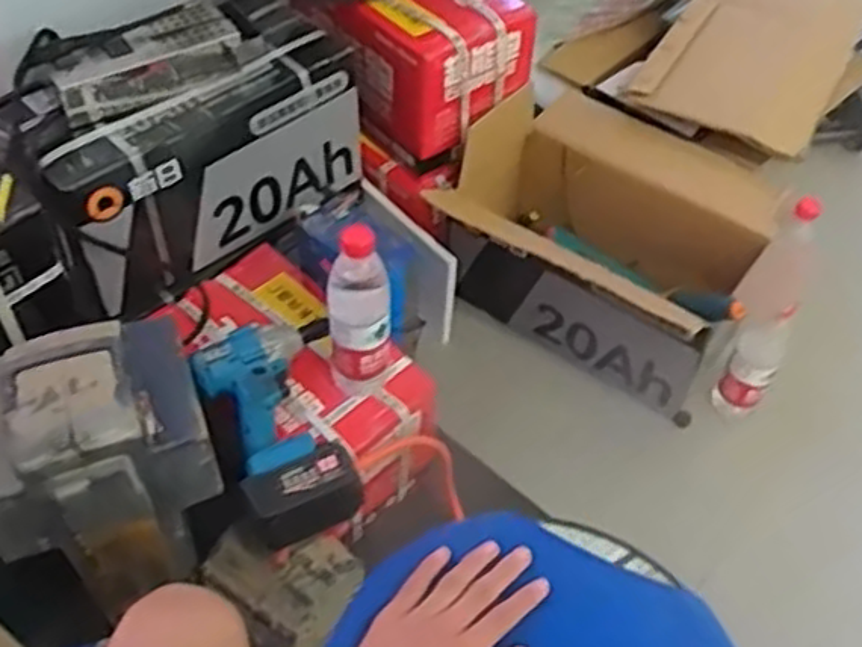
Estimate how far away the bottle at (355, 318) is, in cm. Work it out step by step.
Opposite edges: (354, 223), (362, 394)
Actual size ≈ 17.9 cm
Size in pixels = √((362 - 354)² + (394 - 223)²) = 171 px
Focal length ≈ 920 px
Depth = focal length · actual size / size in pixels = 920 · 17.9 / 171 = 96.3 cm
